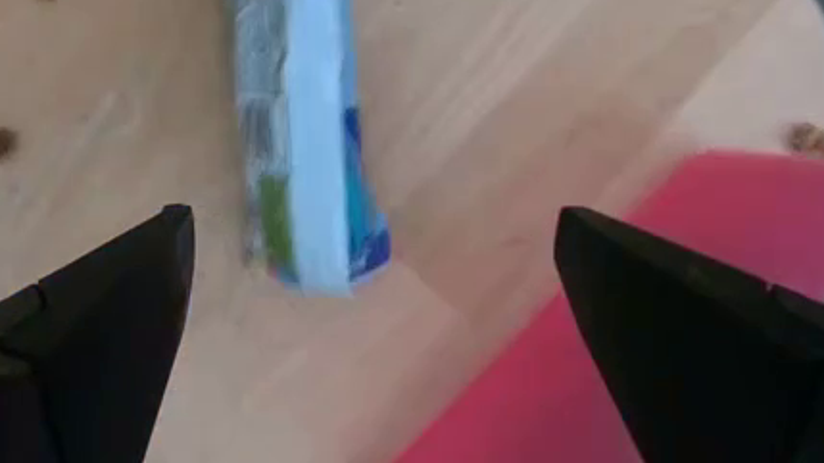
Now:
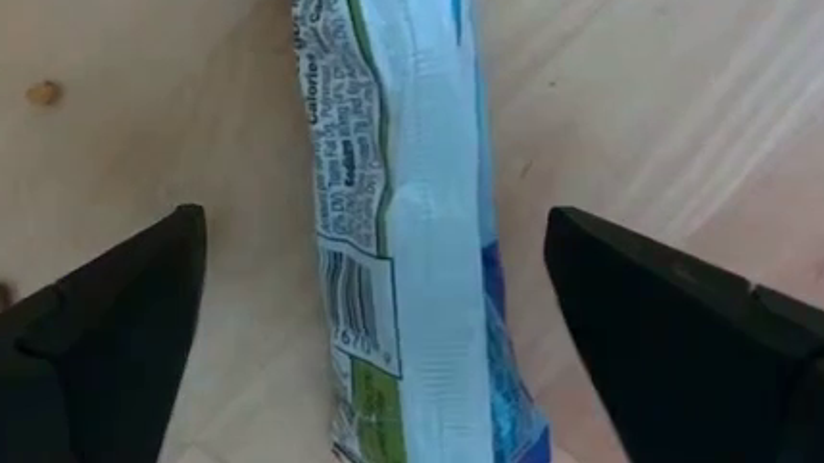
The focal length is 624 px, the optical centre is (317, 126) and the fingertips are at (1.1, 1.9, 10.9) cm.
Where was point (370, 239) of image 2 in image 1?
[271, 88]
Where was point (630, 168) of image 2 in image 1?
[450, 63]
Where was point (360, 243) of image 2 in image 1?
[265, 90]
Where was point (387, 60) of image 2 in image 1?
out of view
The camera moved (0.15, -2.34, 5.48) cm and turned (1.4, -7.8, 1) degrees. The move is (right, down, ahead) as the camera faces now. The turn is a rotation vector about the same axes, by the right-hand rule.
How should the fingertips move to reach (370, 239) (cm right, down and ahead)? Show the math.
Same point in image 1: (271, 88)
Lens distortion: small
Without the rotation = (271, 88) rotated by (-1.4, 7.8, -1) degrees = (356, 103)
Shift in y = 103 - 239 = -136 px
Pixels from centre = 103 - 126 = -23 px
Depth = (focal length * move down - pixels from centre * move ahead) / shift = (624 * (-2.34) - (-23) * 5.48) / (-136) = (-1460.16 - (-126.04)) / (-136) = -1334.12 / (-136) = 9.8 cm
Right of the camera = (x - centre x) * depth / focal length = (370 - 317) * 9.8 / 624 = 0.8 cm
Down from the camera = (y - centre y) * depth / focal length = (239 - 126) * 9.8 / 624 = 1.8 cm
Offset = (right, down, depth) - fingertips = (0.8, 1.8, 9.8) - (1.1, 1.9, 10.9) = (-0.3, -0.1, -1.1) cm
Is that point where the fingertips would close? yes
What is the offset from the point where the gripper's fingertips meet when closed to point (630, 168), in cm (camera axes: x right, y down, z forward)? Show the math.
Same point in image 1: (450, 63)
Lens distortion: small
Without the rotation = (450, 63) rotated by (-1.4, 7.8, -1) degrees = (541, 73)
Shift in y = 73 - 168 = -95 px
Pixels from centre = 73 - 126 = -53 px
Depth = (focal length * move down - pixels from centre * move ahead) / shift = (624 * (-2.34) - (-53) * 5.48) / (-95) = (-1460.16 - (-290.44)) / (-95) = -1169.72 / (-95) = 12.3 cm
Right of the camera = (x - centre x) * depth / focal length = (630 - 317) * 12.3 / 624 = 6.2 cm
Down from the camera = (y - centre y) * depth / focal length = (168 - 126) * 12.3 / 624 = 0.8 cm
Offset = (right, down, depth) - fingertips = (6.2, 0.8, 12.3) - (1.1, 1.9, 10.9) = (5.1, -1.1, 1.4) cm
Is that point where the fingertips would close? no
